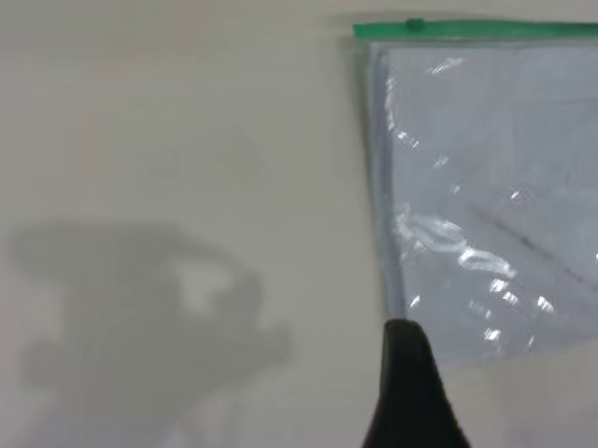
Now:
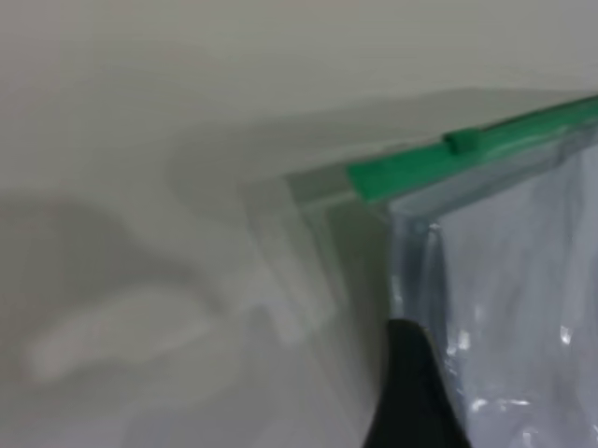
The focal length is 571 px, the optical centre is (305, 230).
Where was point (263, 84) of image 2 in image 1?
[327, 13]
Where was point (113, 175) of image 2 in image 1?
[257, 44]
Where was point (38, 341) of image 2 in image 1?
[225, 97]
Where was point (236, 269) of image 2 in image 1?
[303, 89]
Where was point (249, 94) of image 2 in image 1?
[319, 17]
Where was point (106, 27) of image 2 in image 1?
out of view
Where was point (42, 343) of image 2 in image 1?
[226, 98]
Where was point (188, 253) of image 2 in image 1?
[283, 78]
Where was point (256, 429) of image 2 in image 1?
[303, 155]
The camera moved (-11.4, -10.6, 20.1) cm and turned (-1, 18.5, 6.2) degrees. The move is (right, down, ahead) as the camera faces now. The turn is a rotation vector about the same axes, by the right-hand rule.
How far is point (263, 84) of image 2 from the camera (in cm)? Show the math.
Match in image 1: (327, 13)
Lens distortion: small
Without the rotation = (327, 13) rotated by (1, -18.5, -6.2) degrees = (112, 0)
Disparity in x = 112 − 263 = -151 px
Pixels from centre = 112 − 305 = -193 px
Depth = (focal length × move right − pixels from centre × move ahead) / disparity = (571 × (-11.4) − (-193) × 20.1) / (-151) = (-6509.4 − (-3879.3)) / (-151) = -2630.1 / (-151) = 17.4 cm
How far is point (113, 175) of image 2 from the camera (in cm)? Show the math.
Match in image 1: (257, 44)
Lens distortion: small
Without the rotation = (257, 44) rotated by (1, -18.5, -6.2) degrees = (35, 33)
Disparity in y = 33 − 175 = -142 px
Pixels from centre = 33 − 230 = -197 px
Depth = (focal length × move down − pixels from centre × move ahead) / disparity = (571 × (-10.6) − (-197) × 20.1) / (-142) = (-6052.6 − (-3959.7)) / (-142) = -2092.9 / (-142) = 14.7 cm
